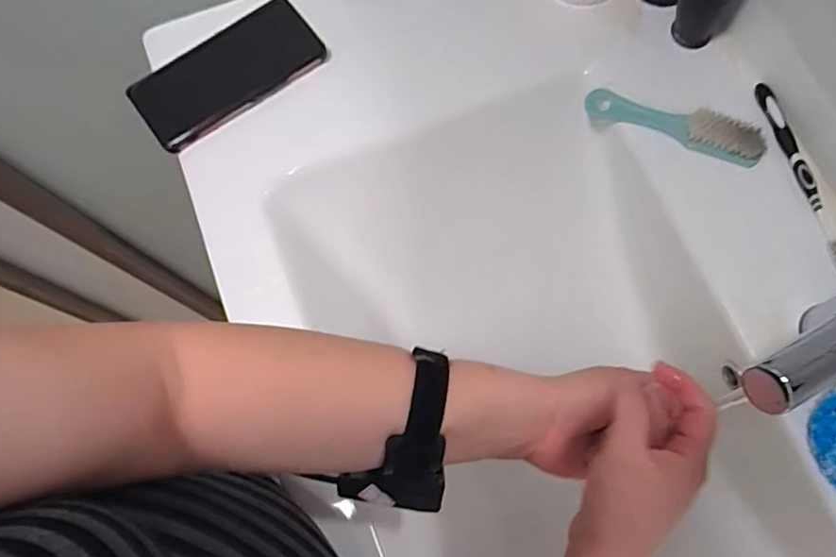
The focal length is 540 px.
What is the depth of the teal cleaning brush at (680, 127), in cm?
48.1
